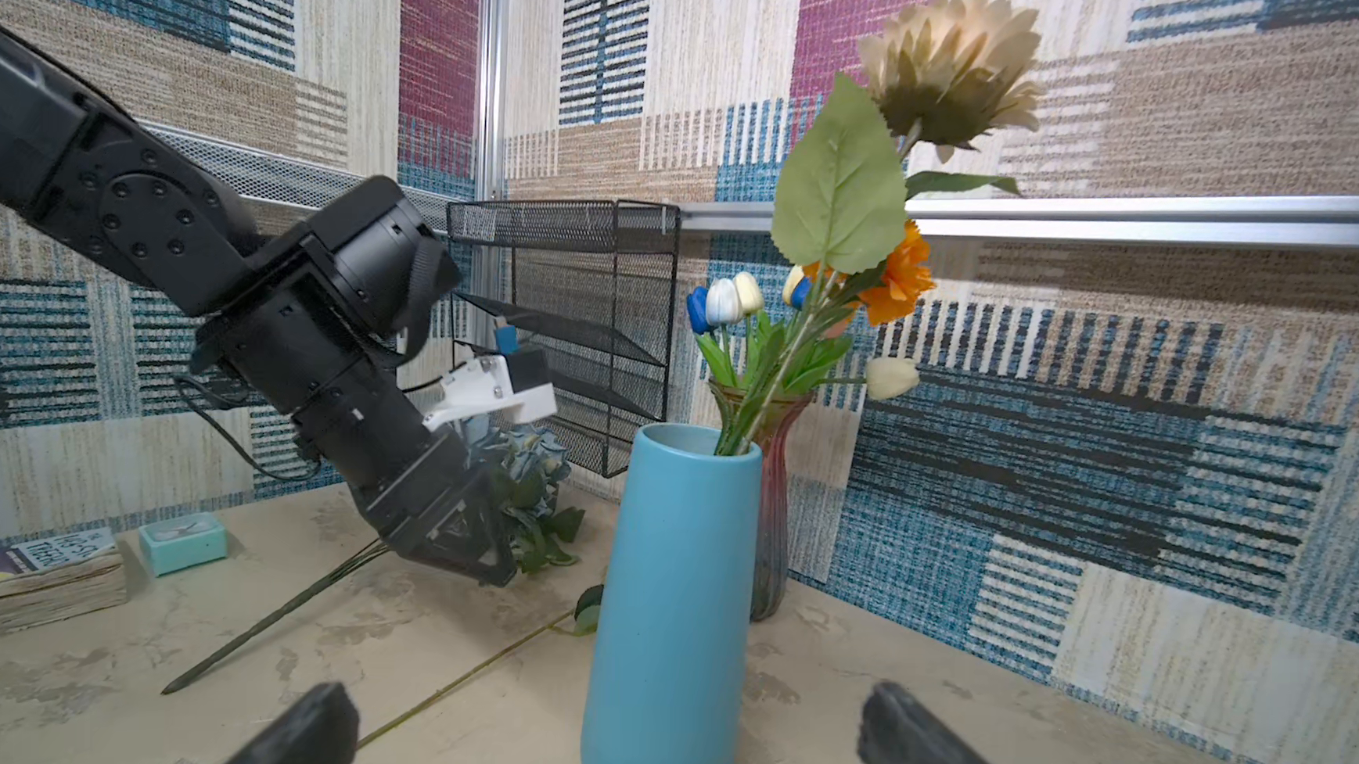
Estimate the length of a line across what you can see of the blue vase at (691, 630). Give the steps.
Actual span ≈ 8.4 cm
Endpoints: (599, 620), (746, 637)
Apparent span = √((746 - 599)² + (637 - 620)²) = 148 px
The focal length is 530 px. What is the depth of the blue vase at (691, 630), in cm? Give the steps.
Depth = focal length · actual span / apparent span = 530 · 8.4 / 148 = 30.1 cm
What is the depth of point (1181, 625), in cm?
44.7
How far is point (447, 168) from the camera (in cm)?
85.7
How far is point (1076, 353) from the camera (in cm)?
47.1
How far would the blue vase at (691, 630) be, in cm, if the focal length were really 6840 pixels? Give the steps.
Depth = focal length · actual span / apparent span = 6840 · 8.4 / 148 = 388.2 cm
